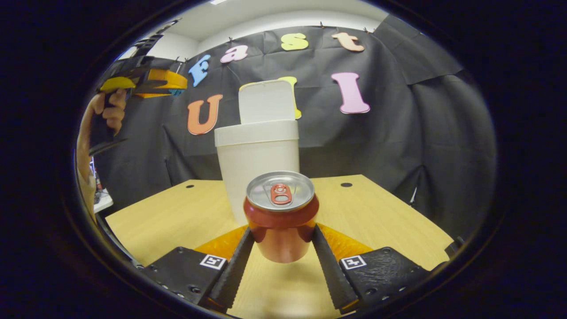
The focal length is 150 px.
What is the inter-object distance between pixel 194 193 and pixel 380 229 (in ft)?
2.554

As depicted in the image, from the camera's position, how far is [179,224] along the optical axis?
1.036ft

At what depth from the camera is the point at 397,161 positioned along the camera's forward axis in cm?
62.1

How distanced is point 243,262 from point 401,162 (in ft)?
2.933

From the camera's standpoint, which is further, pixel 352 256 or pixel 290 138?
pixel 290 138

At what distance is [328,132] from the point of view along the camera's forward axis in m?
0.683

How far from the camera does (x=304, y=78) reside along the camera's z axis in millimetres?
670

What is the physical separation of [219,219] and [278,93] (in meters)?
0.505

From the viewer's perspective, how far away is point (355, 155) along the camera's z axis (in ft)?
2.275

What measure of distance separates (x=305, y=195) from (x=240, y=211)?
0.293 m

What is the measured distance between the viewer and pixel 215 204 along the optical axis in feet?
1.572

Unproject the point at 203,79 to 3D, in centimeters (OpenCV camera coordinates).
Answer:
(-64.3, -75.6, 77.1)

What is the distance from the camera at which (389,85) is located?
0.530 meters

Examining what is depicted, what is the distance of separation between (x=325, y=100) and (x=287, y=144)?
0.542 m

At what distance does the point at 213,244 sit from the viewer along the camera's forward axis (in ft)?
0.291

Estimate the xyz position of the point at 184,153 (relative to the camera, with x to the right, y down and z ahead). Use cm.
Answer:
(-73.5, -8.4, 84.7)

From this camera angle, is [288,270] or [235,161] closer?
[288,270]

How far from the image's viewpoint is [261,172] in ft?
0.997

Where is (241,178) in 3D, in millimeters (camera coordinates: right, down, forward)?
(-101, 39, 313)

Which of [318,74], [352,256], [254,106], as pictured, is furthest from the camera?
[318,74]

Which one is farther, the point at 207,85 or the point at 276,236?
the point at 207,85

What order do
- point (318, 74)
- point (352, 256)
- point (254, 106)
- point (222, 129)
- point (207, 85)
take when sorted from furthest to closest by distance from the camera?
point (207, 85)
point (318, 74)
point (254, 106)
point (222, 129)
point (352, 256)

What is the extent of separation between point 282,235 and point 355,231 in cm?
28.0
